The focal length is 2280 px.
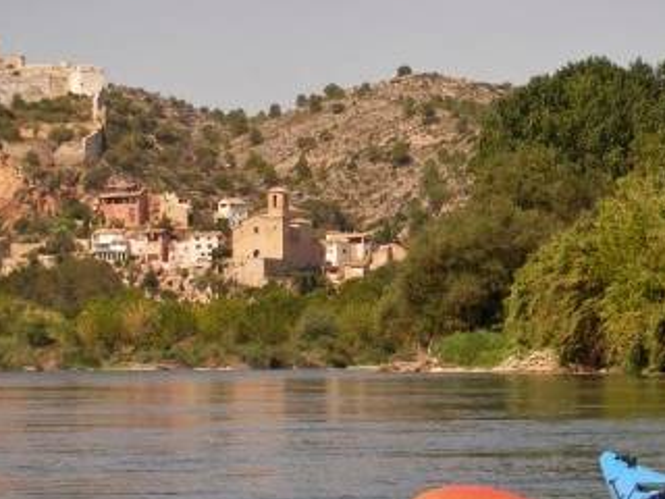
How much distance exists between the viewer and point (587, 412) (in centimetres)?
3192

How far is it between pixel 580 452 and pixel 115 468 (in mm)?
4632

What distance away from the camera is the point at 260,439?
2718 cm

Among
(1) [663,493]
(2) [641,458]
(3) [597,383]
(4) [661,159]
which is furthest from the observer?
(4) [661,159]

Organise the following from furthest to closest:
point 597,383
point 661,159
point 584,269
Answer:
point 661,159 → point 584,269 → point 597,383

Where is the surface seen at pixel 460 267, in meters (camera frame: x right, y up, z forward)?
(3.90, -0.54, 69.52)

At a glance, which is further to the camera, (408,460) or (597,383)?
(597,383)

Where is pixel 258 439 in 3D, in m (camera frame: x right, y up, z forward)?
(-0.88, -2.27, 27.20)

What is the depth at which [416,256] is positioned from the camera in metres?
69.9

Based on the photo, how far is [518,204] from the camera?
7376 centimetres

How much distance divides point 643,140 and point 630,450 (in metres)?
57.4

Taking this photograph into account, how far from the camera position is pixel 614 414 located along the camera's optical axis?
30.8 m

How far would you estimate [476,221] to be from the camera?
69.8m

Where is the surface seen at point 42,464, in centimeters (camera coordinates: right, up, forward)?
(-286, -213, 2272)

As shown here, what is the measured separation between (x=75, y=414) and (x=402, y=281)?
34500mm

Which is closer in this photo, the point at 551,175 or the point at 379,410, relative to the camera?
the point at 379,410

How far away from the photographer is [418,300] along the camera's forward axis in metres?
70.5

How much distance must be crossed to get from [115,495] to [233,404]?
23002 millimetres

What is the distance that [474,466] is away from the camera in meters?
20.8

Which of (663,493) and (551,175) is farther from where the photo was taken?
(551,175)

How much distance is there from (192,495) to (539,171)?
5789cm

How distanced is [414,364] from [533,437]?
45963 millimetres

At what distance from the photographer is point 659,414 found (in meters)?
30.0
